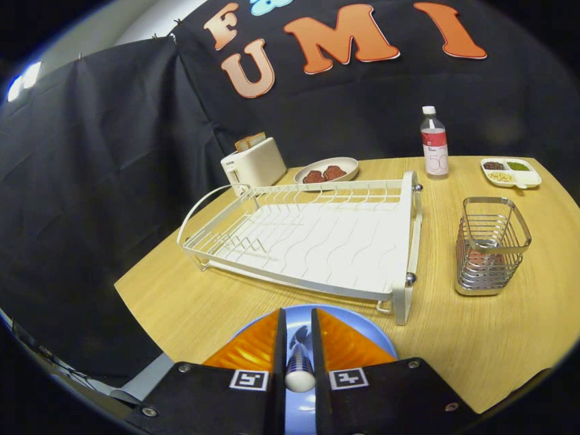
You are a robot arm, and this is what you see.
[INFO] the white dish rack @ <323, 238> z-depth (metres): 0.40
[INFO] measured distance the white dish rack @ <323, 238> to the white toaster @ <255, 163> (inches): 15
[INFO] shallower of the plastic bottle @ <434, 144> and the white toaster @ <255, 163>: plastic bottle
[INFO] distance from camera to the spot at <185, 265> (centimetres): 49
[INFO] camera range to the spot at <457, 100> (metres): 0.43
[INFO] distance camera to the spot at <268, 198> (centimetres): 65
